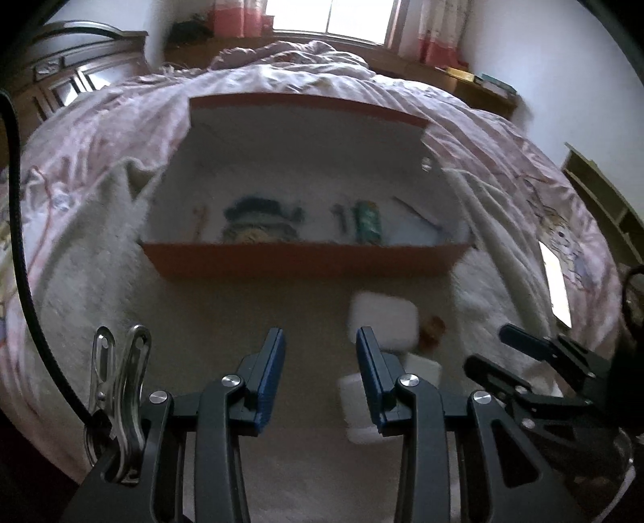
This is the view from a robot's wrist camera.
Input: Guess how far the green tube located at 367,225 is from the lens.
A) 6 centimeters
B) 3 centimeters
C) 23 centimeters
D) 11 centimeters
Output: C
Input: Relative to the camera, is the point at 484,285 farther off than the open orange cardboard box located at 302,259?
A) No
B) Yes
Output: B
Input: How far into the scene is the white rounded case located at 382,322, counting from the camera?
A) 12 centimeters
B) 18 centimeters
C) 8 centimeters
D) 6 centimeters
Output: B
Input: Does the point at 460,382 appear closer to the camera than the point at 178,122 in this picture?
A) Yes
B) No
Output: A
Input: What distance is the point at 259,428 from the camera at?
A) 7 centimeters
B) 9 centimeters
Output: A
Input: Verify: the point at 517,227 has smaller depth from the camera than the point at 271,211.
A) No
B) Yes
Output: A
